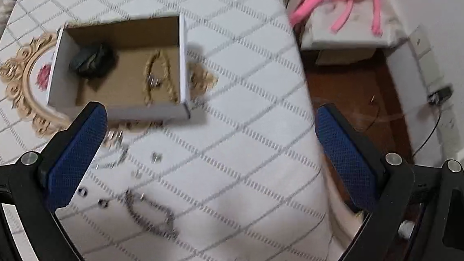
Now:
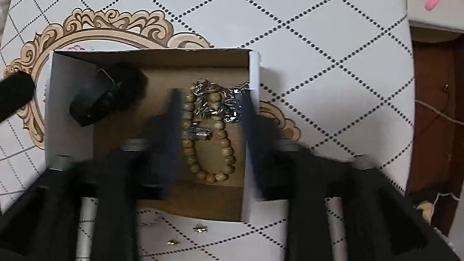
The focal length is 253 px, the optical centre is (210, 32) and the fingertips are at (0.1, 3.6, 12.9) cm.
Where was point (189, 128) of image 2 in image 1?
[146, 80]
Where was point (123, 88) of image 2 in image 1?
[103, 57]
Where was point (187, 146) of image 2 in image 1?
[145, 91]
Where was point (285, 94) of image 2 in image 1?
[204, 58]
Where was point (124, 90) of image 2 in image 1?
[103, 61]
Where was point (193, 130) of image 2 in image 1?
[149, 80]
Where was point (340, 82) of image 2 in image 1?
[241, 49]
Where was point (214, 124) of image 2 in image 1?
[162, 76]
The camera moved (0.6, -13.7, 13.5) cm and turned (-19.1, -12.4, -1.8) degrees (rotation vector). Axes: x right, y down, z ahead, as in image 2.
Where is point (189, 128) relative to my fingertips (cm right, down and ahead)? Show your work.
In image 1: (146, 80)
Lens distortion: small
Corrected for the turn = (146, 80) rotated by (19.1, 12.4, 1.8) degrees = (203, -7)
Shift in y = -7 - 128 = -135 px
Pixels from centre = -7 - 32 = -39 px
Depth = (focal length · move down - pixels from centre · move ahead) / shift = (253 · (-13.7) - (-39) · 13.5) / (-135) = (-3466.1 - (-526.5)) / (-135) = -2939.6 / (-135) = 21.8 cm
Right of the camera ≈ -1.9 cm
Down from the camera ≈ 8.7 cm
From the fingertips = (right, down, depth) - fingertips = (-1.9, 8.7, 21.8) - (0.1, 3.6, 12.9) = (-2.0, 5.1, 8.9) cm
Between the fingers? no
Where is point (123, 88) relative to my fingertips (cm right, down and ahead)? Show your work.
In image 1: (103, 57)
Lens distortion: small
Corrected for the turn = (103, 57) rotated by (19.1, 12.4, 1.8) degrees = (162, -30)
Shift in y = -30 - 88 = -118 px
Pixels from centre = -30 - 32 = -62 px
Depth = (focal length · move down - pixels from centre · move ahead) / shift = (253 · (-13.7) - (-62) · 13.5) / (-118) = (-3466.1 - (-837)) / (-118) = -2629.1 / (-118) = 22.3 cm
Right of the camera ≈ -8.2 cm
Down from the camera ≈ 5.2 cm
From the fingertips = (right, down, depth) - fingertips = (-8.2, 5.2, 22.3) - (0.1, 3.6, 12.9) = (-8.3, 1.6, 9.4) cm
Between the fingers? no
